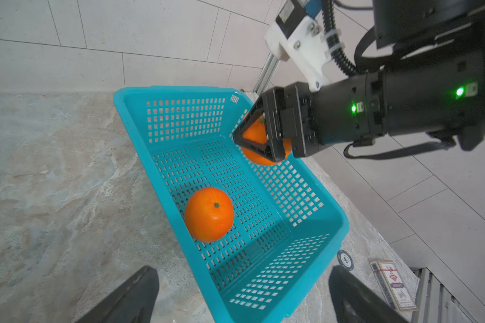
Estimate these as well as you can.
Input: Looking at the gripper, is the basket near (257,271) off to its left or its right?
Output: right
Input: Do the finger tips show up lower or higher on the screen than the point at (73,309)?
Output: higher
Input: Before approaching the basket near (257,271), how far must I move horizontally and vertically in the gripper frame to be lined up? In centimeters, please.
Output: right 2.3 centimeters, down 17.8 centimeters
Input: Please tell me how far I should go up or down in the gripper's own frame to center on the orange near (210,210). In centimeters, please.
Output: down 7.8 centimeters
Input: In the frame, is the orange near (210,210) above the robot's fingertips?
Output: yes
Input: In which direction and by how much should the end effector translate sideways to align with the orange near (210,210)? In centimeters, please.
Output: left 4.6 centimeters
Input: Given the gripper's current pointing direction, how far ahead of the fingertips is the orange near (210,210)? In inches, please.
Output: 5.6 inches
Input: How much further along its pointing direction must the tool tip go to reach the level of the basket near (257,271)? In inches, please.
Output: 5.0 inches
